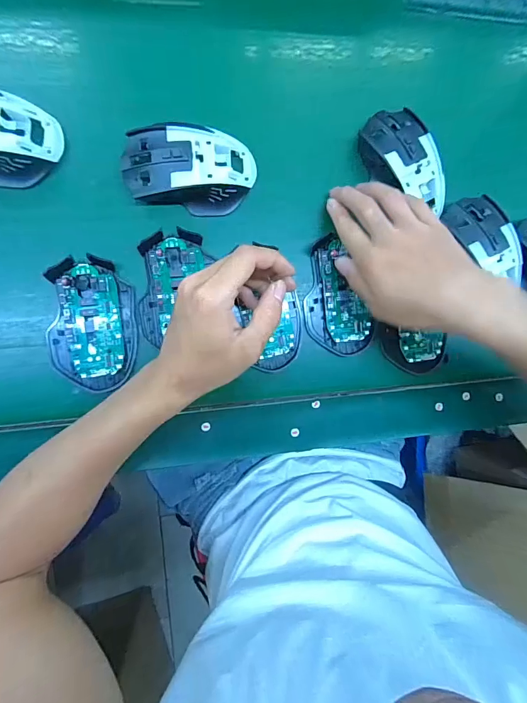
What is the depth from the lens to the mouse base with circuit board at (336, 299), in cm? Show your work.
Opposite edges: (312, 245), (357, 353)
Physical size parallel to the image plane ≈ 11.3 cm
Size in the image = √((357 - 312)² + (353 - 245)²) = 117 px
Focal length ≈ 370 px
Distance = focal length · physical size / size in the image = 370 · 11.3 / 117 = 35.7 cm
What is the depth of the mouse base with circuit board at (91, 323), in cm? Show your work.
Opposite edges: (91, 254), (91, 391)
Physical size parallel to the image plane ≈ 12.2 cm
Size in the image = 391 - 254 = 137 px
Distance = focal length · physical size / size in the image = 370 · 12.2 / 137 = 32.9 cm
